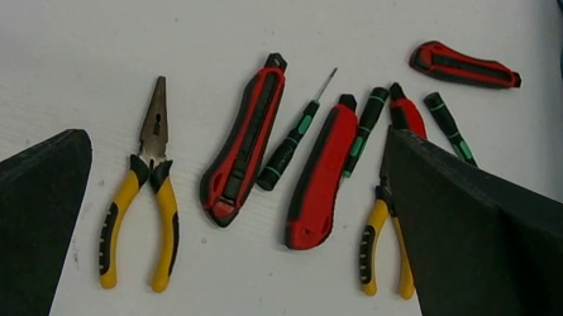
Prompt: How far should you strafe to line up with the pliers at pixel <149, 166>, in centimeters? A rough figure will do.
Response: Left 7 cm

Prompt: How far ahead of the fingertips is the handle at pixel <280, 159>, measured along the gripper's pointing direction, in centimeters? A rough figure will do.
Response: Around 14 cm

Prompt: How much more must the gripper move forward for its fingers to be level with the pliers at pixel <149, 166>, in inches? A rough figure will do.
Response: Around 4 in

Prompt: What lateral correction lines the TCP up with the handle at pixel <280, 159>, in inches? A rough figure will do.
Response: Right 1 in

